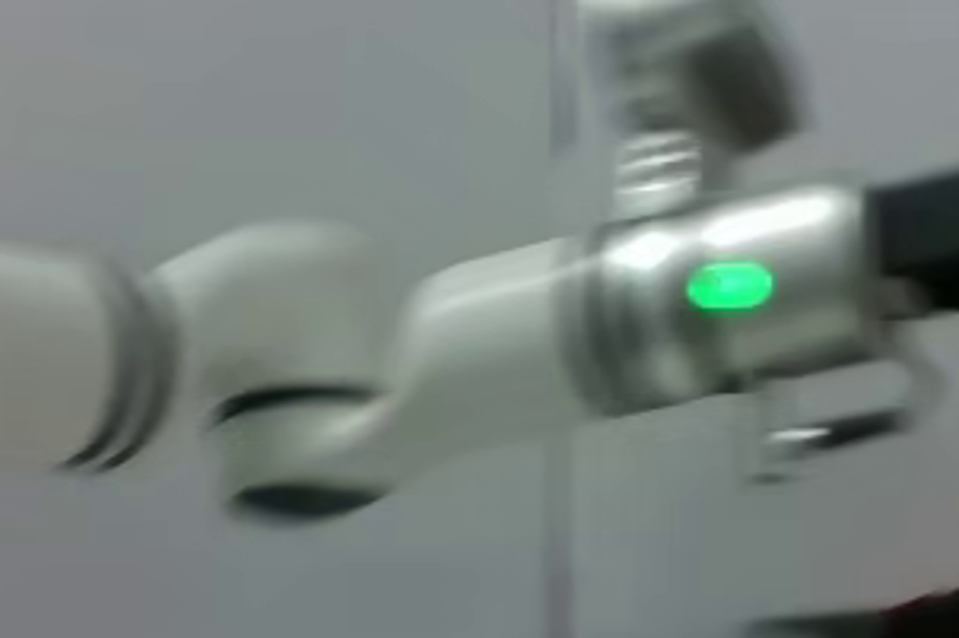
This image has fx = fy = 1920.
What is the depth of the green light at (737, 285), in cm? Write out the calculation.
Actual size ≈ 2.4 cm
Edge pixels: (687, 285), (773, 285)
Size in pixels = 773 - 687 = 86 px
Distance = focal length * actual size / size in pixels = 1920 * 2.4 / 86 = 53.6 cm
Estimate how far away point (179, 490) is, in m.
0.82
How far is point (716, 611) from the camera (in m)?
0.86
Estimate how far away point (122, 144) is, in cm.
81.8
